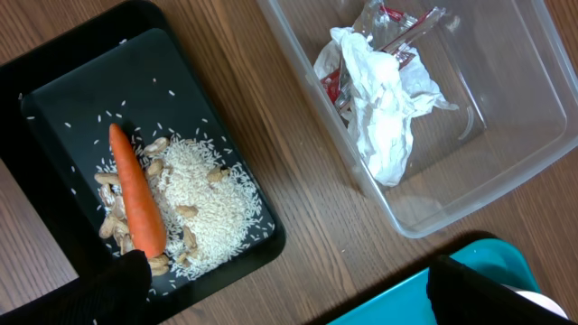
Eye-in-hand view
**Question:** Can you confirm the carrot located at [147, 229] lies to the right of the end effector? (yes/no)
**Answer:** No.

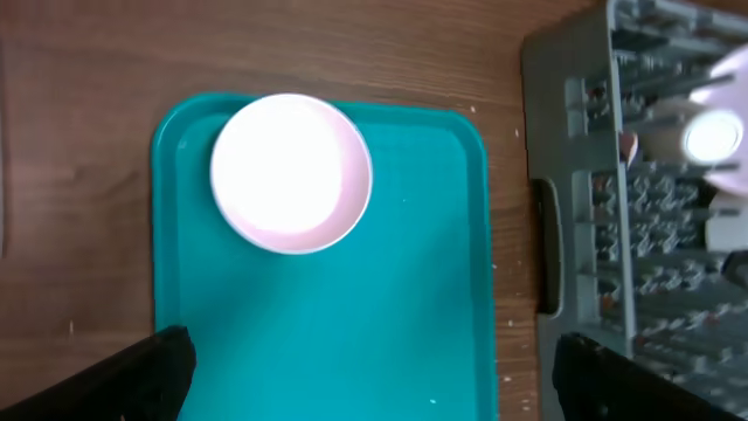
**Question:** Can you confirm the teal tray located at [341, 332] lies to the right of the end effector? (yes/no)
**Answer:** No.

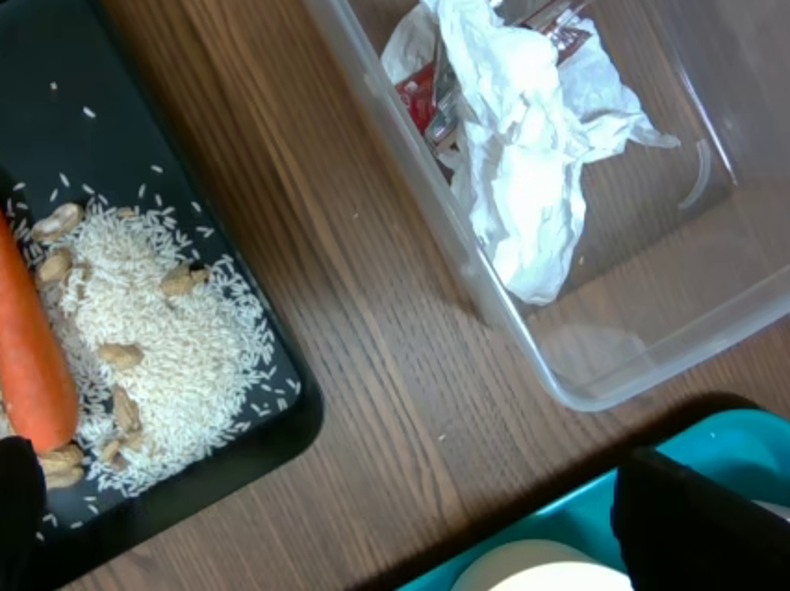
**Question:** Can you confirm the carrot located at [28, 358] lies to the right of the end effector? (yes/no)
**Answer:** No.

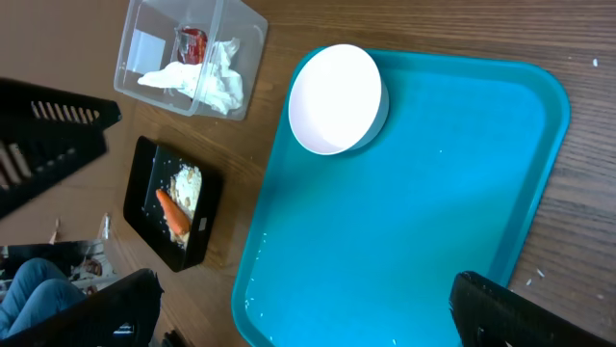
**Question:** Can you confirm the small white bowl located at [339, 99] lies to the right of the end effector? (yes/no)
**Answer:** Yes.

